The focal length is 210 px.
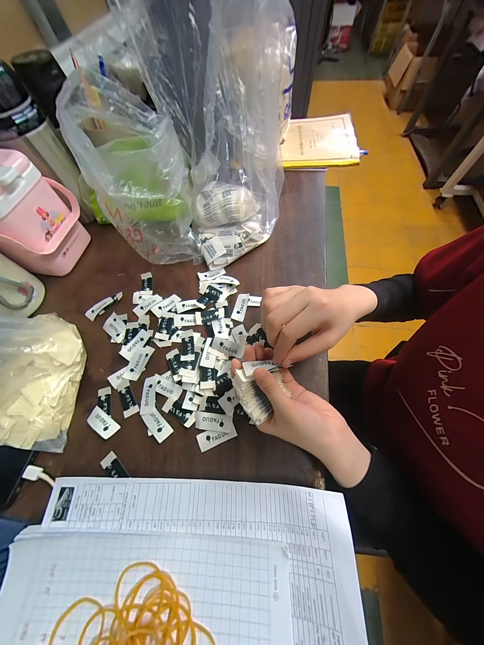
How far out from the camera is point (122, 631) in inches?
6.80

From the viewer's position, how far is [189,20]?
0.910 ft

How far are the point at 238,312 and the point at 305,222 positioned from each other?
23.4 cm

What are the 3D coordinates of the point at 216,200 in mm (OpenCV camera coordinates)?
(-42, -203, 351)

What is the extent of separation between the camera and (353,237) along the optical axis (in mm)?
1325

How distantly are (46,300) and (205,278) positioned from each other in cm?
27.3

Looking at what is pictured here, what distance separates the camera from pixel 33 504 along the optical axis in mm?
240

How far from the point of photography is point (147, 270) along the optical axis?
374mm

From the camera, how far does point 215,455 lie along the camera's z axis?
253 millimetres

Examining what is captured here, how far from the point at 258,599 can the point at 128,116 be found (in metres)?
0.566

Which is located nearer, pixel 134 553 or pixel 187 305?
pixel 134 553

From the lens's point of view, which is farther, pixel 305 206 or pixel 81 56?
pixel 81 56

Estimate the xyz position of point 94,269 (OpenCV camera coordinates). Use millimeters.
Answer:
(-275, -98, 393)

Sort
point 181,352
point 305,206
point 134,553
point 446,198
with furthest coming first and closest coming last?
point 446,198, point 305,206, point 181,352, point 134,553

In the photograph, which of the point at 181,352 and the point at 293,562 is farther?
the point at 181,352

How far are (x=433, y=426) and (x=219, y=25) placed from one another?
0.623 meters

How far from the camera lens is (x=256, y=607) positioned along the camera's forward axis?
181 millimetres

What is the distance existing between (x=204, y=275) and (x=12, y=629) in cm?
40.6

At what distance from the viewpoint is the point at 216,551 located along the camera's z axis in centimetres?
20.0

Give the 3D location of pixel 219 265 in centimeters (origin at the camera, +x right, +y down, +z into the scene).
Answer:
(-4.0, -9.9, 36.9)

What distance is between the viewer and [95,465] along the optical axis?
250mm

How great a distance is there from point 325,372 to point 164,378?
0.222 meters

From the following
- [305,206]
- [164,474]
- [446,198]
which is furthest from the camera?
[446,198]
